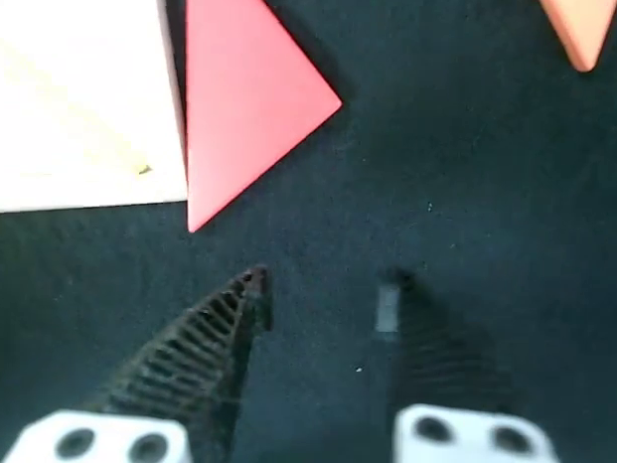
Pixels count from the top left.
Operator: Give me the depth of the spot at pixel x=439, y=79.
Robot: 14.9 cm
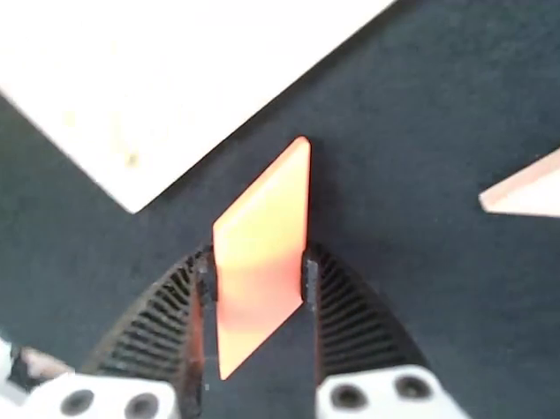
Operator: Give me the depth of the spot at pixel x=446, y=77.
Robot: 9.9 cm
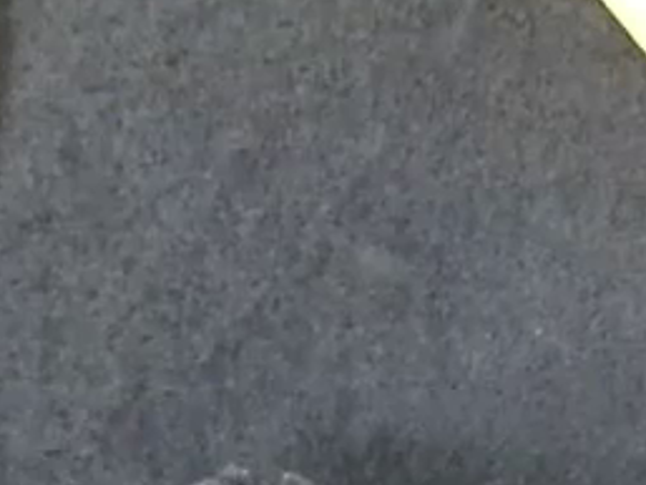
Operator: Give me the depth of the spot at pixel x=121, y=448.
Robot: 13.7 cm
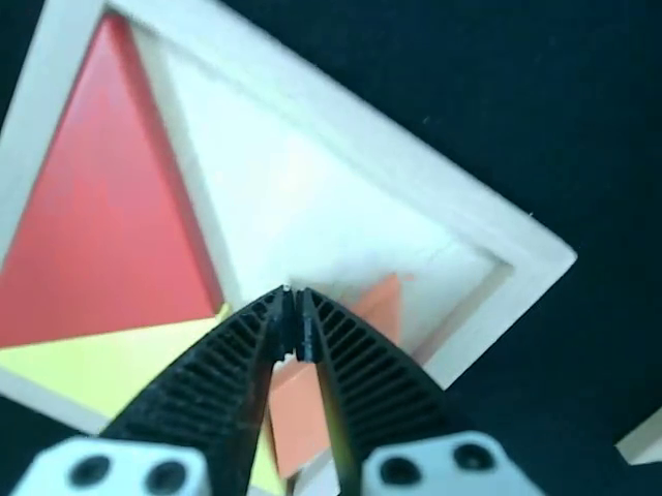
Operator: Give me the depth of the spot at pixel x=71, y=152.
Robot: 10.2 cm
